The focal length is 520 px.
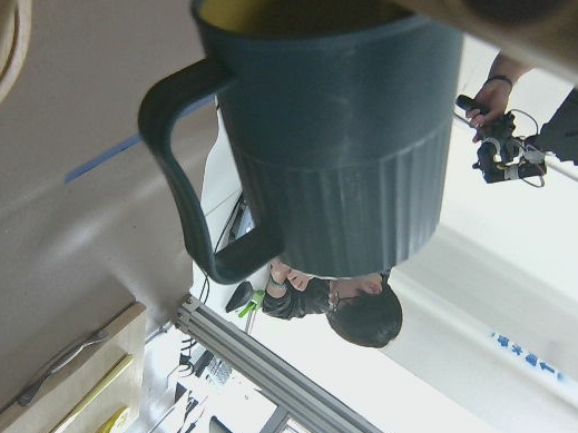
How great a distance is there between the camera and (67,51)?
34.6cm

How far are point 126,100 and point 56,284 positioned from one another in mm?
189

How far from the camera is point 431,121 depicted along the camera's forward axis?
6.16 inches

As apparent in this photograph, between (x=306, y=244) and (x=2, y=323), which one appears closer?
(x=306, y=244)

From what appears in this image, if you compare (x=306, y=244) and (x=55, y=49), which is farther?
(x=55, y=49)

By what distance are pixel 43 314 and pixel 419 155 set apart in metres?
0.442

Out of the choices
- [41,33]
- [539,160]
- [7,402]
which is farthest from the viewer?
[539,160]

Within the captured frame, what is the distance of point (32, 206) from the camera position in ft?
1.301

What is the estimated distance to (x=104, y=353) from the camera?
61.8 centimetres

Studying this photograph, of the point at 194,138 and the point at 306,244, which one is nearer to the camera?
the point at 306,244

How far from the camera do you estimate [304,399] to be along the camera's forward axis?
0.734 meters

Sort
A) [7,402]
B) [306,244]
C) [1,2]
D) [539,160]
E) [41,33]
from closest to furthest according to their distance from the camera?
1. [1,2]
2. [306,244]
3. [41,33]
4. [7,402]
5. [539,160]

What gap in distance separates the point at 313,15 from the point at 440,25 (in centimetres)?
3.3

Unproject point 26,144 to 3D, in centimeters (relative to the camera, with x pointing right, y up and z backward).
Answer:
(-18.4, 5.1, -35.8)

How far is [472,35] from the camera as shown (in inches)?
4.71

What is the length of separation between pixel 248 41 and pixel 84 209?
0.365 meters

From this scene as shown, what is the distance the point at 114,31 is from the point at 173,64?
8.4 centimetres

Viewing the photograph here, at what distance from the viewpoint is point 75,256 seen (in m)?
0.482

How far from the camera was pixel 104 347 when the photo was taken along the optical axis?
61.0cm

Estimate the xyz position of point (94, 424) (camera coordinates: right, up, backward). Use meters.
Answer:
(-0.275, -0.294, -0.716)

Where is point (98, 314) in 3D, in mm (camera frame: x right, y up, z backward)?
(-217, -112, -582)

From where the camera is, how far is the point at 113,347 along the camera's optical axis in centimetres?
63.1

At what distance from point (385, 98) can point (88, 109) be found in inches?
12.30
